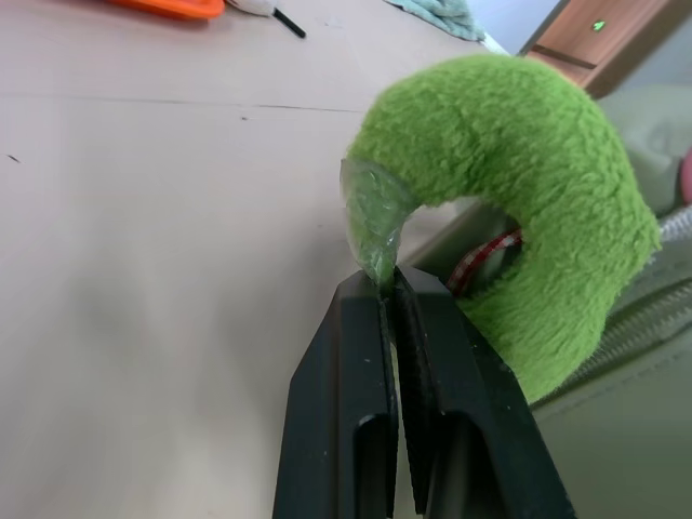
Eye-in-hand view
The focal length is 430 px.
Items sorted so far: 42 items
Operator: What distance separates the small lime-green round plush keychain at [519, 194] from the camera (mm)?
Robot: 77
Operator: Could you figure out which of the point at [42, 474] and the point at [98, 275] is farther away?
Robot: point at [98, 275]
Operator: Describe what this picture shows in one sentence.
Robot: A black gripper holds a fuzzy green curved plush item over a pale surface, next to a grey-green bag with a zipper.
Operator: distance camera the point at [248, 448]
(in mm)
Robot: 143
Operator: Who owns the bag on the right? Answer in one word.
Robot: Unknown
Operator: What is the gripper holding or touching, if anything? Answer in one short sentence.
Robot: It is holding a fuzzy green ring-shaped plush item by a clear plastic piece.
Operator: Which one's further back, the point at [258, 375] or the point at [429, 186]?
Robot: point at [258, 375]
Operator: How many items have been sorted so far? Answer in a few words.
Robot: 42 items
